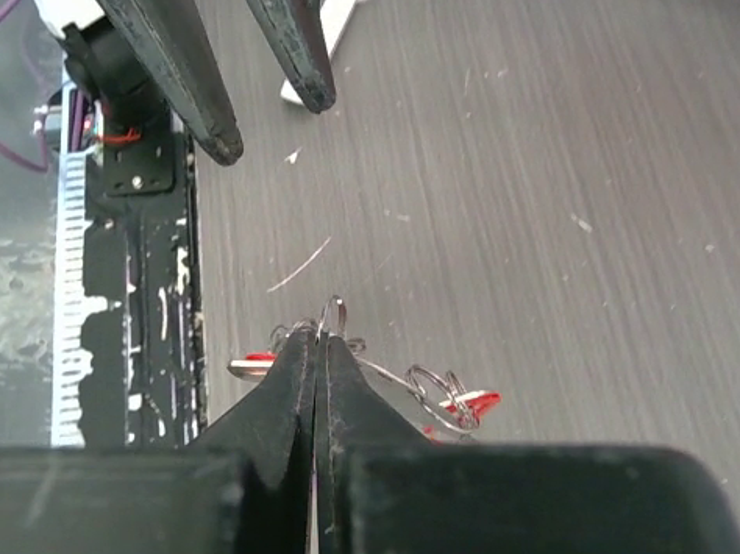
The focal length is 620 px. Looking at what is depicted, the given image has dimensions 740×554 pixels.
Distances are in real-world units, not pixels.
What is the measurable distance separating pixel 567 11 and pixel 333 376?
2.312 feet

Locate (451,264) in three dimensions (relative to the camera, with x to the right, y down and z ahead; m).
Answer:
(0.077, -0.012, 0.590)

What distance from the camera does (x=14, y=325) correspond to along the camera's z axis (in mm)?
543

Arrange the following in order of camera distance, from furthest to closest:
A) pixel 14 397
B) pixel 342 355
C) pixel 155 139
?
pixel 155 139 > pixel 14 397 > pixel 342 355

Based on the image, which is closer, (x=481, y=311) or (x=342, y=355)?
(x=342, y=355)

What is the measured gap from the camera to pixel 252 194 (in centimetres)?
60.2

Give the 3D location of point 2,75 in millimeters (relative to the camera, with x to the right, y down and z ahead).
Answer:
(-398, -218, 630)

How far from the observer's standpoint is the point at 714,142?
0.651 m

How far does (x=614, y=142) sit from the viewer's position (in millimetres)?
645

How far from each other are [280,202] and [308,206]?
28 millimetres

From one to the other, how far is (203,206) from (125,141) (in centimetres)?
10.8

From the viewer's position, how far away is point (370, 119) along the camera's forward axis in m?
0.638

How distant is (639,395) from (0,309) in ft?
1.928

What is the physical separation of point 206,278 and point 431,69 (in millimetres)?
328

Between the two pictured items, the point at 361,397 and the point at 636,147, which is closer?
the point at 361,397

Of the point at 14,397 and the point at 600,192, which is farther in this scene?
the point at 600,192

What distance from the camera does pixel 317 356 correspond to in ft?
0.407

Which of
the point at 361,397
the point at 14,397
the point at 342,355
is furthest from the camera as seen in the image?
the point at 14,397

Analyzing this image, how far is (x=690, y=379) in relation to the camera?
0.567 m

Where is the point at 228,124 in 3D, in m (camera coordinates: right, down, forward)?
(-0.030, -0.032, 0.128)

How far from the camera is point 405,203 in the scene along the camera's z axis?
1.995 feet

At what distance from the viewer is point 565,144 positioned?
0.641 metres

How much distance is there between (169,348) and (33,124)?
0.290m
